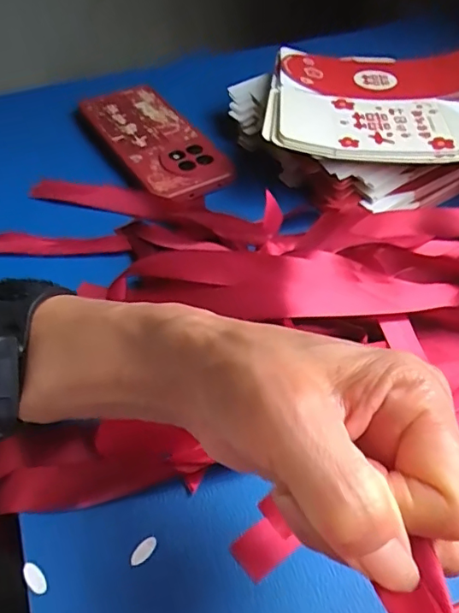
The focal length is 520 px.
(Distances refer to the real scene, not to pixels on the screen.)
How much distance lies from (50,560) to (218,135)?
1.203ft

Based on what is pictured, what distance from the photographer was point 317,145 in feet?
1.202

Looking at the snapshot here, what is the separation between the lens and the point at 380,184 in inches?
15.06

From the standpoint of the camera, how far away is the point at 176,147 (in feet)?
1.384

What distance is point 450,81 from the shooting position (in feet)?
1.472

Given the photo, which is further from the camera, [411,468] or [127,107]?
[127,107]

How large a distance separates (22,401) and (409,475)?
15.7 centimetres

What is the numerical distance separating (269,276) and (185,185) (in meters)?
0.149

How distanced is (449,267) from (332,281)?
3.57 inches

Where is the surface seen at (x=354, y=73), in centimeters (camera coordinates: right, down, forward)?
(11.0, -20.5, 45.5)

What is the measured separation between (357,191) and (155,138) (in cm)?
17.3

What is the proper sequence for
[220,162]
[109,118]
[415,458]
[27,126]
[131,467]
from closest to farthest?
[415,458]
[131,467]
[220,162]
[109,118]
[27,126]

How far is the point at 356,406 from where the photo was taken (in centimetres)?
15.4

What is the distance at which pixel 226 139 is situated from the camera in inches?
18.43

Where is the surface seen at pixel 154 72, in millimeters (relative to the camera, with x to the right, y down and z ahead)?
(-77, -241, 524)

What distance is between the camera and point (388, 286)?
0.988 feet

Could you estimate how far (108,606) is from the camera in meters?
0.211

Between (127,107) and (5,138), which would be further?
(5,138)

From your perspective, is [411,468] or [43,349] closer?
[411,468]

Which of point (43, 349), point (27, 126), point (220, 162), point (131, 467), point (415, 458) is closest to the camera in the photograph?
point (415, 458)

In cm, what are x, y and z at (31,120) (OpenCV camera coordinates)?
(-19.7, -18.6, 50.4)

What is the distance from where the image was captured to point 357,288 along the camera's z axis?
0.968ft

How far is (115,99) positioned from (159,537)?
1.232 ft
